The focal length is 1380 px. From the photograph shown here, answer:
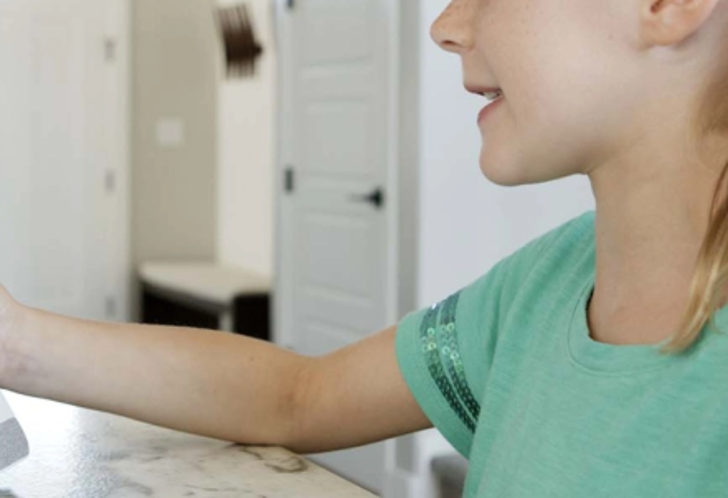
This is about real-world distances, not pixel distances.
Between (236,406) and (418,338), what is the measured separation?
0.55 feet

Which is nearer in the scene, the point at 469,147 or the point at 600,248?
the point at 600,248

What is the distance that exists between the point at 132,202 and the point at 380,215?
290cm

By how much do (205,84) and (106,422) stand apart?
18.7 ft

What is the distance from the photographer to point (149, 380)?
1181mm

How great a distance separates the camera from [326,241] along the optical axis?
4551mm

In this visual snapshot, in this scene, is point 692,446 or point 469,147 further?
point 469,147

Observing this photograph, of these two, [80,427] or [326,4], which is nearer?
[80,427]

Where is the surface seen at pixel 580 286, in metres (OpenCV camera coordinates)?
(0.16, 0.03, 1.03)

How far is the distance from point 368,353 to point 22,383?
30cm

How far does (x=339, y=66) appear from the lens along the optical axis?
442 cm

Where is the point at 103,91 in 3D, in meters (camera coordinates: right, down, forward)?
(-1.26, -0.76, 6.59)

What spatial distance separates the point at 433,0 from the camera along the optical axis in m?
3.85

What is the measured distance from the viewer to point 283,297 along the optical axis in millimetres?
4915

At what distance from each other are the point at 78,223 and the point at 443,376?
5.65 meters

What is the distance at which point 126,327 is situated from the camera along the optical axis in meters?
1.22

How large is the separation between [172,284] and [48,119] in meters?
1.13

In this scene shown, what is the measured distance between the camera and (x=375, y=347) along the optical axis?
1.21 metres

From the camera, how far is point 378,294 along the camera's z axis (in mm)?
4125

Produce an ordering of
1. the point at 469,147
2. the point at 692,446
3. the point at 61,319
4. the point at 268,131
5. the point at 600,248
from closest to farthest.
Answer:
the point at 692,446 < the point at 600,248 < the point at 61,319 < the point at 469,147 < the point at 268,131

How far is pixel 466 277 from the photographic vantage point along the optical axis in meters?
3.92

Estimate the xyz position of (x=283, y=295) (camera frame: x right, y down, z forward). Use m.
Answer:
(-0.29, 0.17, 4.91)

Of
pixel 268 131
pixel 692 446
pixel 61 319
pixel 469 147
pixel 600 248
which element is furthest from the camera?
pixel 268 131
